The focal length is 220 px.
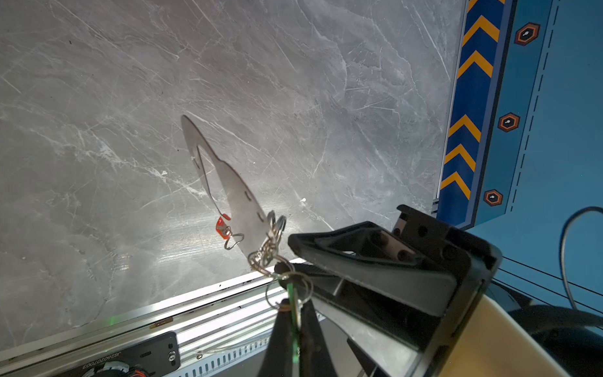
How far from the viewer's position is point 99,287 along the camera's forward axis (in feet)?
1.01

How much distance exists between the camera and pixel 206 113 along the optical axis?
32.8 centimetres

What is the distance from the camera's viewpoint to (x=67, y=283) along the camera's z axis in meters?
0.29

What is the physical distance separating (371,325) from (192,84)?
0.35 metres

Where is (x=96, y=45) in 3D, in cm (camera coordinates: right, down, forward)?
(-24.7, -16.0, 25.4)

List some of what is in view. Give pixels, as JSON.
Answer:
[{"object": "red tag", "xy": [222, 227]}, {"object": "keyring", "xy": [229, 187]}]

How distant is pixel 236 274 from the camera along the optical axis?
410 millimetres

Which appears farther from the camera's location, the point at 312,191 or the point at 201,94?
the point at 312,191

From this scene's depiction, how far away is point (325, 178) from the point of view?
465 mm

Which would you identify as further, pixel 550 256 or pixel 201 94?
pixel 550 256

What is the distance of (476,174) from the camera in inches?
26.61

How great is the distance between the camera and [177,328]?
379mm

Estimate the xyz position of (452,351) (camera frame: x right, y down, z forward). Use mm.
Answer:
(83, 83, 123)

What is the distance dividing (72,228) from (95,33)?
23.0 centimetres

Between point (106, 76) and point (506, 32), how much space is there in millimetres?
879

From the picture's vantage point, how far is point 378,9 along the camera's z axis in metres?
0.44

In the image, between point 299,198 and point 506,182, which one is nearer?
point 299,198

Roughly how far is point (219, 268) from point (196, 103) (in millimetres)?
262
